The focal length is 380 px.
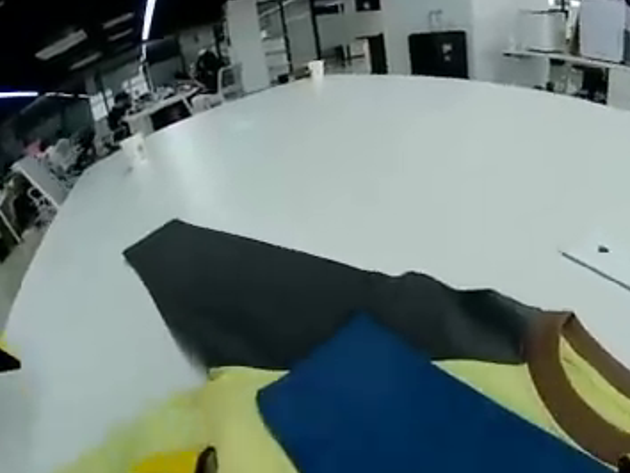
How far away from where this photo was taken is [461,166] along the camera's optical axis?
42.6 cm

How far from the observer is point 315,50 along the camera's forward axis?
216.26 inches

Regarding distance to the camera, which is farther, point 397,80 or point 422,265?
point 397,80

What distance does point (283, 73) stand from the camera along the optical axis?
217.46 inches

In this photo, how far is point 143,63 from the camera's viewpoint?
5.017 m

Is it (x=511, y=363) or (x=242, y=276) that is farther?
(x=242, y=276)

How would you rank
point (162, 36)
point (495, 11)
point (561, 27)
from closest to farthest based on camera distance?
point (561, 27) < point (495, 11) < point (162, 36)

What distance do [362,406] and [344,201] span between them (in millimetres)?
257

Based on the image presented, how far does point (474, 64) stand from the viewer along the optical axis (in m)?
2.034

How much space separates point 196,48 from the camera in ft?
17.019

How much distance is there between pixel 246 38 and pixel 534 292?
235.53 inches

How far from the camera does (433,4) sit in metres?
2.136

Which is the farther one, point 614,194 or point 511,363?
point 614,194

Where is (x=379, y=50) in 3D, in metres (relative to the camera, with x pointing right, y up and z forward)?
(0.489, 1.686, 3.067)

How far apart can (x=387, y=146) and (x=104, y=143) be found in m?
5.297

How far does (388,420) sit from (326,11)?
20.736 feet

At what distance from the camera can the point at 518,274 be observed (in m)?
0.242

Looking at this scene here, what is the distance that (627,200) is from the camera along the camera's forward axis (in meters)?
0.292

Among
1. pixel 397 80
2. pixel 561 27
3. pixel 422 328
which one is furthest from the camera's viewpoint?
pixel 561 27

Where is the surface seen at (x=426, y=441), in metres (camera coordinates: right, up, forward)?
(0.047, -0.095, 0.149)

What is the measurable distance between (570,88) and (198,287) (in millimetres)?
2942

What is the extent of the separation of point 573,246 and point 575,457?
193 millimetres

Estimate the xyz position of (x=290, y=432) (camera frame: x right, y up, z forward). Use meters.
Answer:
(-0.016, -0.097, 0.172)
